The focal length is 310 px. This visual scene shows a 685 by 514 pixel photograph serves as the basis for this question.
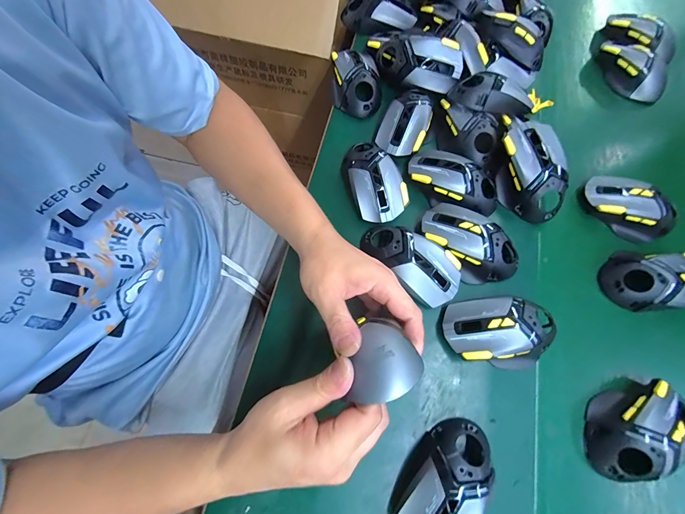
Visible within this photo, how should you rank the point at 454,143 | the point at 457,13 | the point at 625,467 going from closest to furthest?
the point at 625,467 → the point at 454,143 → the point at 457,13

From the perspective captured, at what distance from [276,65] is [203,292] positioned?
0.580 m

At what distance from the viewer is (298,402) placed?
0.733 feet

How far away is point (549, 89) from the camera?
1.735 ft

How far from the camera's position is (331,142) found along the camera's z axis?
16.65 inches

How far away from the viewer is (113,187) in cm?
26.9

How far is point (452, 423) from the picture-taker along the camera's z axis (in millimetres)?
301

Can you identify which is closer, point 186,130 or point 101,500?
point 101,500

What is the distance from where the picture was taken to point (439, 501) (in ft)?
0.846

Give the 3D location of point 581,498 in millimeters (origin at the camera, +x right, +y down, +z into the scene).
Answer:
(235, 238, 303)

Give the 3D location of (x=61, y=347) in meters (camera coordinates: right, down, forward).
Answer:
(-0.265, 0.086, 0.288)

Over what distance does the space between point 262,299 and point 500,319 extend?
35.0cm

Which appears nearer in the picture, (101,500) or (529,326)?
(101,500)

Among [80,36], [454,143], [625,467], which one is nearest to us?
[80,36]

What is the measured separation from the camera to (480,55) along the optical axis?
1.363 feet

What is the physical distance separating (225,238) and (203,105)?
200 millimetres

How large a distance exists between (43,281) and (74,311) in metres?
0.033

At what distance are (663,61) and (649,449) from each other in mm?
564

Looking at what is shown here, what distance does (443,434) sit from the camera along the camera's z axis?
0.294 m

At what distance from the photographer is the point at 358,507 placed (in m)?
0.285

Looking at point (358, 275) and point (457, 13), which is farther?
point (457, 13)

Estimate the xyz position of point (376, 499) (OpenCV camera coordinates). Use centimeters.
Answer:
(3.1, 22.7, 28.7)

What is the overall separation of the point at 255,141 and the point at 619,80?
56.5 cm
